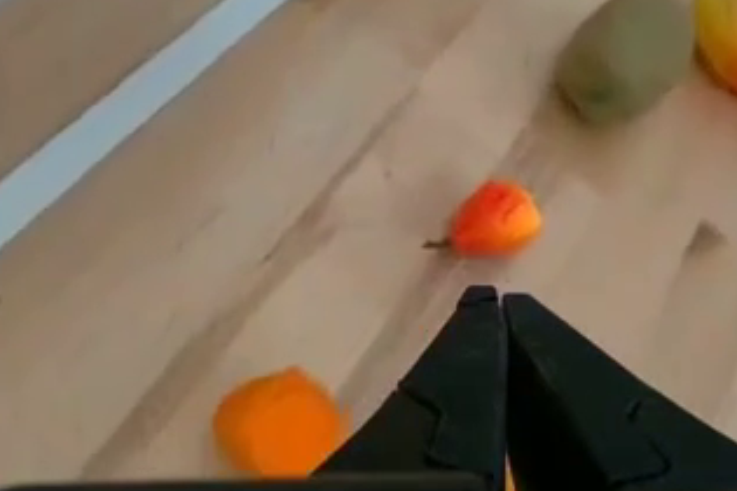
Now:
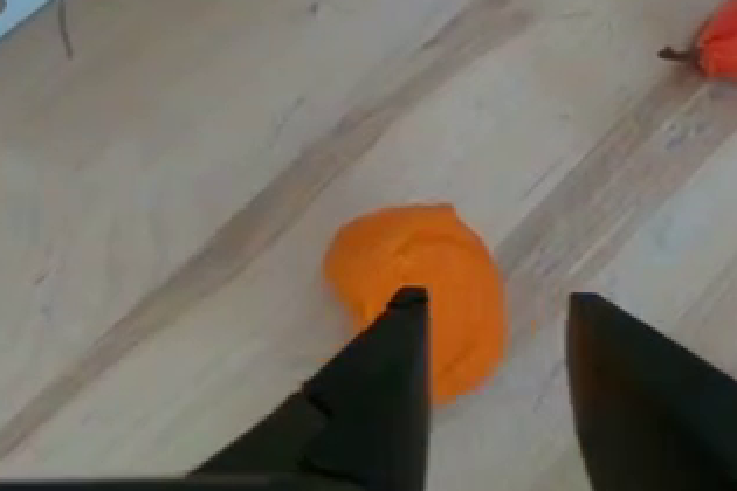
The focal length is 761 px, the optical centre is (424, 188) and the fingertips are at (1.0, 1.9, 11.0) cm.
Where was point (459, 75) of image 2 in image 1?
[290, 277]
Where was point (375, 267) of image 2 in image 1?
[252, 422]
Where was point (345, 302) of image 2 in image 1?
[230, 454]
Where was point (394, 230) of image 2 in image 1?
[261, 392]
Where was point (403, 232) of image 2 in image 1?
[269, 392]
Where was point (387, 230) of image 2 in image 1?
[256, 393]
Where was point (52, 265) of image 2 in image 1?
out of view
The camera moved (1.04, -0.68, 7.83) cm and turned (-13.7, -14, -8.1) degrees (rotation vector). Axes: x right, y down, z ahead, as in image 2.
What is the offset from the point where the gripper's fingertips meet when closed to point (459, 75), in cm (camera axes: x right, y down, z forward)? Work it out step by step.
Same point in image 1: (290, 277)
Lens distortion: small
Without the rotation = (290, 277) rotated by (13.7, 14, 8.1) degrees = (479, 87)
Shift in x = 479 - 459 = 20 px
Pixels from centre = 479 - 424 = 55 px
Depth = (focal length × move right - pixels from centre × move ahead) / shift = (761 × 1.04 - 55 × 7.83) / 20 = (791.44 - 430.65) / 20 = 360.79 / 20 = 18.0 cm
Right of the camera = (x - centre x) × depth / focal length = (459 - 424) × 18.0 / 761 = 0.8 cm
Down from the camera = (y - centre y) × depth / focal length = (75 - 188) × 18.0 / 761 = -2.7 cm
Offset = (right, down, depth) - fingertips = (0.8, -2.7, 18.0) - (1.0, 1.9, 11.0) = (-0.2, -4.6, 7.0) cm
Between the fingers? no
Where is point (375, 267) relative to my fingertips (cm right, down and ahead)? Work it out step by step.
Same point in image 1: (252, 422)
Lens distortion: small
Without the rotation = (252, 422) rotated by (13.7, 14, 8.1) degrees = (427, 217)
Shift in x = 427 - 375 = 52 px
Pixels from centre = 427 - 424 = 3 px
Depth = (focal length × move right - pixels from centre × move ahead) / shift = (761 × 1.04 - 3 × 7.83) / 52 = (791.44 - 23.49) / 52 = 767.95 / 52 = 14.8 cm
Right of the camera = (x - centre x) × depth / focal length = (375 - 424) × 14.8 / 761 = -1.0 cm
Down from the camera = (y - centre y) × depth / focal length = (267 - 188) × 14.8 / 761 = 1.5 cm
Offset = (right, down, depth) - fingertips = (-1.0, 1.5, 14.8) - (1.0, 1.9, 11.0) = (-2.0, -0.4, 3.8) cm
Between the fingers? no
